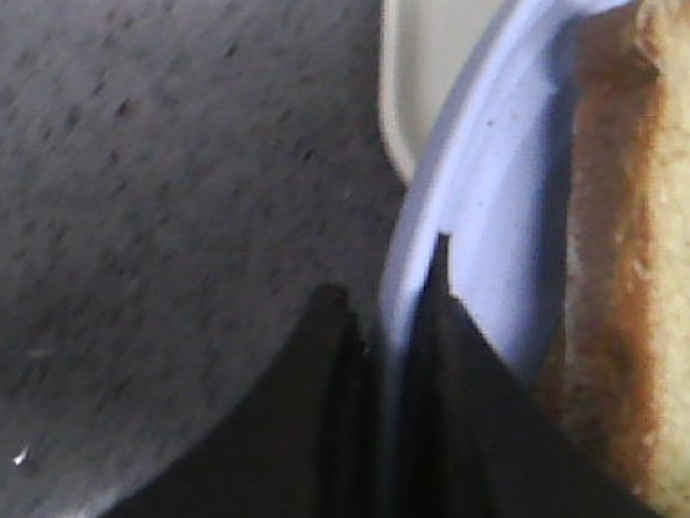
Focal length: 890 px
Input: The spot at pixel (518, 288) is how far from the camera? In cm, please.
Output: 16.9
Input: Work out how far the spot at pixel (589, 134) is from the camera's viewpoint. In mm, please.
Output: 156
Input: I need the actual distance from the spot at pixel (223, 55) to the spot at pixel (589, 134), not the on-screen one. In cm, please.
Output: 12.5
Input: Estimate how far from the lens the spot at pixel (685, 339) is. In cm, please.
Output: 14.3
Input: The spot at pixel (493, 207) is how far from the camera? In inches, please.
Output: 6.5
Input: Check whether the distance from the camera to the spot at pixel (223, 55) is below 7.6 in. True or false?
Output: false
